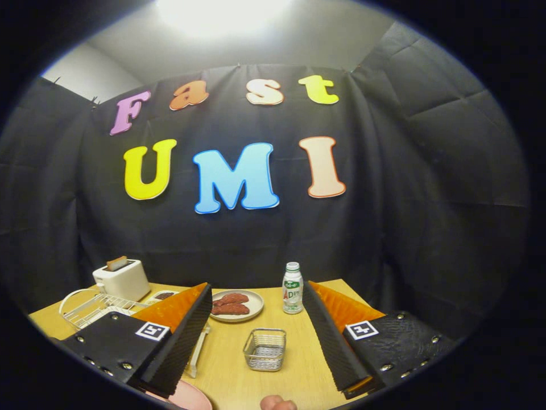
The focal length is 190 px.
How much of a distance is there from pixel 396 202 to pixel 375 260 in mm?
315

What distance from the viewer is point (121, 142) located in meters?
0.698

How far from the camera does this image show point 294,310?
459mm

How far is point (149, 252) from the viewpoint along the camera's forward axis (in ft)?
2.241

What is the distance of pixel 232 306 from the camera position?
500 millimetres

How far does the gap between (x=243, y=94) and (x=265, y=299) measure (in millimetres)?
1029

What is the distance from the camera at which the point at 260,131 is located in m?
0.742

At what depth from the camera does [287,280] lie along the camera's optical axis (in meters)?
0.466

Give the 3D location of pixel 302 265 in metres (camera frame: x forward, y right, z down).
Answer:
(0.711, 0.121, 0.279)

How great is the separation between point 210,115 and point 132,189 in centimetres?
54.2

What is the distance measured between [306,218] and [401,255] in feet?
1.529

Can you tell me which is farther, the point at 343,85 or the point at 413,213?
the point at 343,85

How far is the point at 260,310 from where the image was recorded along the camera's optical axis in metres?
0.479

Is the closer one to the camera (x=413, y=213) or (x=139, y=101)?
(x=413, y=213)

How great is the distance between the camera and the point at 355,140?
75.5 cm

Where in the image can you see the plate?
[190,396]

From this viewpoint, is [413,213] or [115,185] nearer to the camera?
[413,213]

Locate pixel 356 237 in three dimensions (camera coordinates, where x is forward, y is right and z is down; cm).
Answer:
(73.0, 35.8, 15.6)

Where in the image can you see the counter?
[226, 370]
